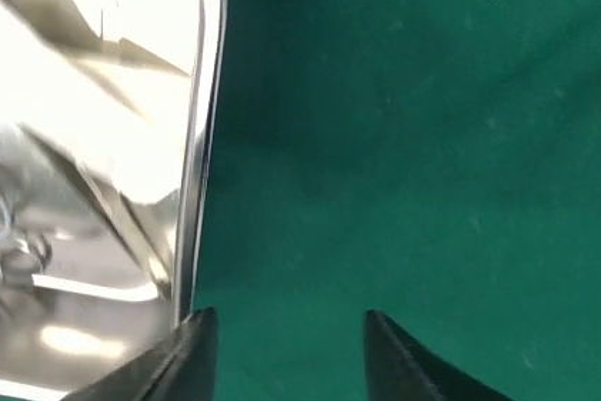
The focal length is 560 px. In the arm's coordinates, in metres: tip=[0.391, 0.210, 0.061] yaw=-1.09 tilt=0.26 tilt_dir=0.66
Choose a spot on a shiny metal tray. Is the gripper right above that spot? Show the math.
Shiny metal tray: pixel (77, 17)
Spot straight below the gripper: (296, 226)
Gap right in the picture ≈ -0.056 m
Gap up in the picture ≈ 0.068 m
Picture right, in the arm's axes = (cos(yaw), sin(yaw)) = (cos(-1.09), sin(-1.09)) = (0.462, -0.887)
Picture up, in the arm's axes = (-sin(yaw), cos(yaw)) = (0.887, 0.462)
Move = gap right · picture right + gap up · picture up = -0.056 · (0.462, -0.887) + 0.068 · (0.887, 0.462) = (0.034, 0.081) m
New position = tip + move = (0.391, 0.210) + (0.034, 0.081) = (0.425, 0.291) m
Distance to move = √(0.034² + 0.081²) = 0.088 m
Lined up (within 0.02 m)? 0.088 ≥ 0.02, so no
